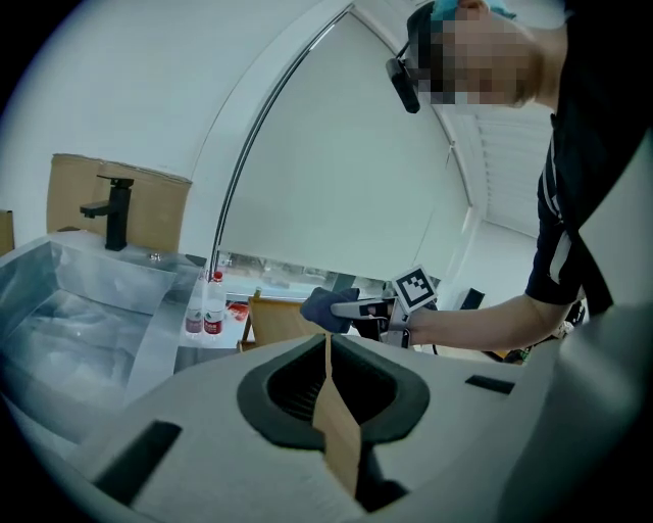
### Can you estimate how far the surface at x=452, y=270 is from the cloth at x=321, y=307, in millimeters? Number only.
3472

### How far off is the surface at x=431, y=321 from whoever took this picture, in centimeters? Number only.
21.8

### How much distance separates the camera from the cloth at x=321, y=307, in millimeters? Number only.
303

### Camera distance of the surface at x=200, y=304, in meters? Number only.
0.454

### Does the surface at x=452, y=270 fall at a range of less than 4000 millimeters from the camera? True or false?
True

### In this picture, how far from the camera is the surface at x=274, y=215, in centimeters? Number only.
69.5

